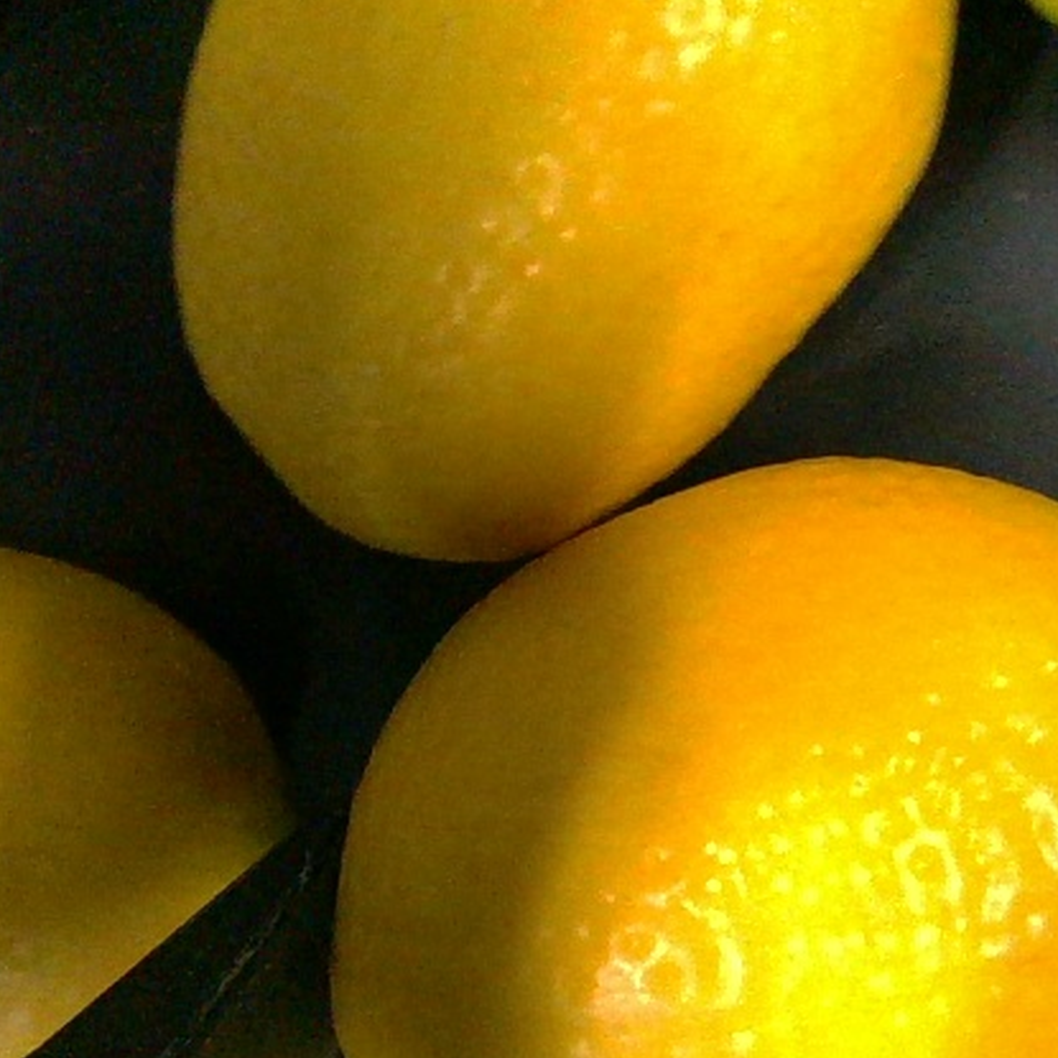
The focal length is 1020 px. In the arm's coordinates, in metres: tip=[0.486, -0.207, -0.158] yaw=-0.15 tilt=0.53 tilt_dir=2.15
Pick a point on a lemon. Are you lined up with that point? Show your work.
Lemon: pixel (873, 753)
Going straight down, the gripper lands at: (746, 839)
Error right in the picture ~ 0.017 m
Error up in the picture ~ 0.019 m
Picture right, in the arm's axes = (cos(yaw), sin(yaw)) = (cos(-0.15), sin(-0.15)) = (0.989, -0.149)
Picture up, in the arm's axes = (-sin(yaw), cos(yaw)) = (0.149, 0.989)
Move = error right * picture right + error up * picture up = 0.017 * (0.989, -0.149) + 0.019 * (0.149, 0.989) = (0.020, 0.016) m
Goal = tip + move = (0.486, -0.207) + (0.020, 0.016) = (0.506, -0.191) m
Length of the move = sqrt(0.020**2 + 0.016**2) = 0.026 m
Lined up (within 0.02 m)? 0.026 >= 0.02, so no
